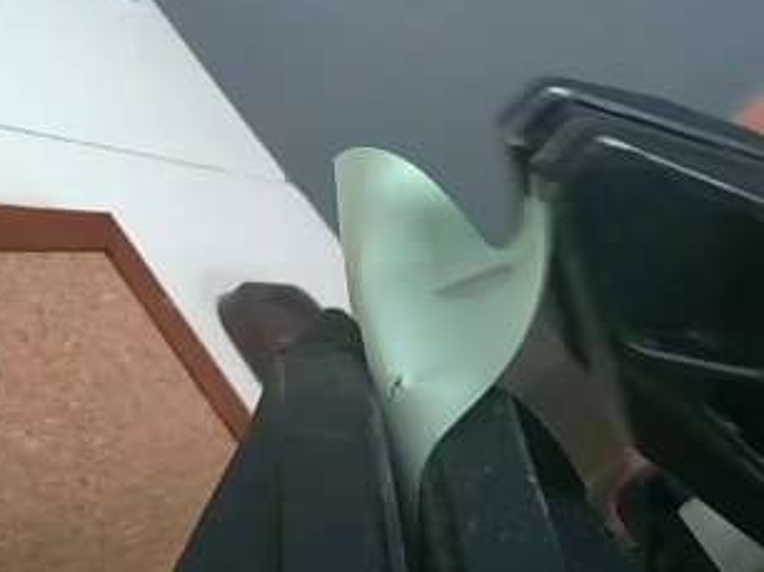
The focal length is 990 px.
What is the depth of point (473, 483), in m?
0.067
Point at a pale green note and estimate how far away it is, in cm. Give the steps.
Position in the image: (435, 276)
Edges: (363, 335), (532, 316)
Size in pixels = √((532 - 363)² + (335 - 316)²) = 170 px
Real size ≈ 1.5 cm
Depth = focal length · real size / size in pixels = 990 · 1.5 / 170 = 8.7 cm
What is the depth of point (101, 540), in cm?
23.7
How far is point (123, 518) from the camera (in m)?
0.250
